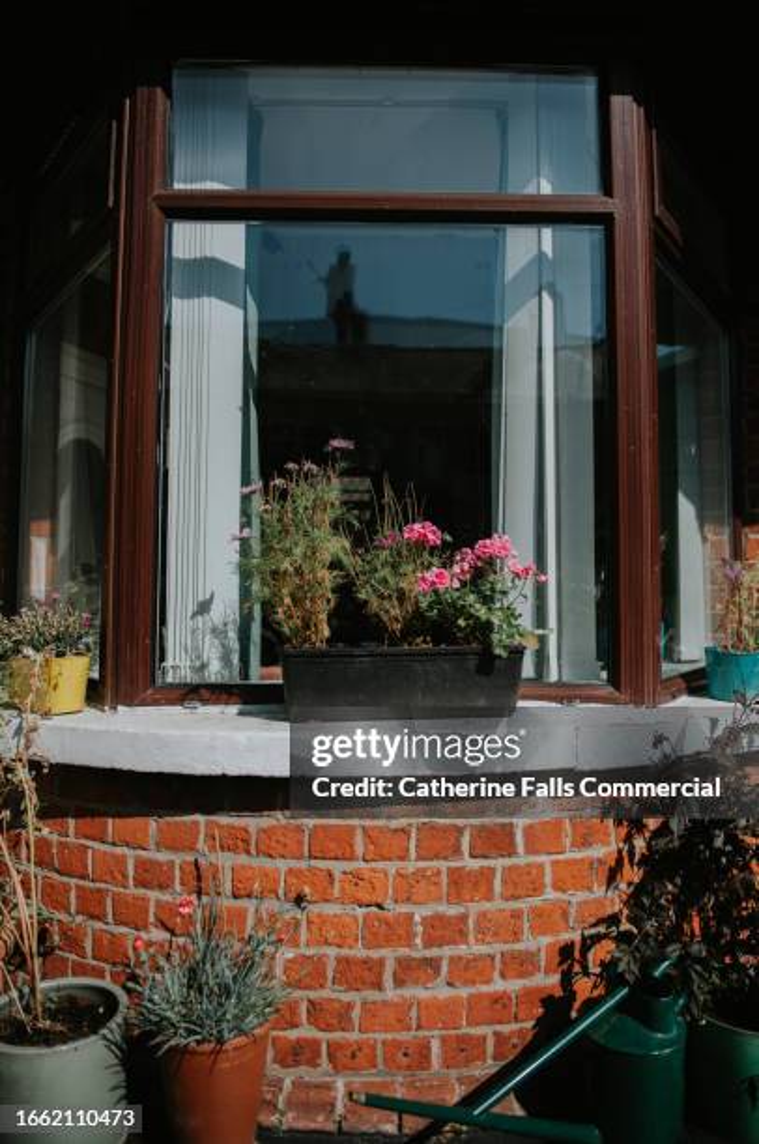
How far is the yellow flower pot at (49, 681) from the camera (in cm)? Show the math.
Endpoints: (7, 683), (87, 683)
Actual size: about 24.1 cm
Size in pixels = 87 - 7 = 80 px
Focal length: about 830 px
Depth = focal length * actual size / size in pixels = 830 * 24.1 / 80 = 250.0 cm
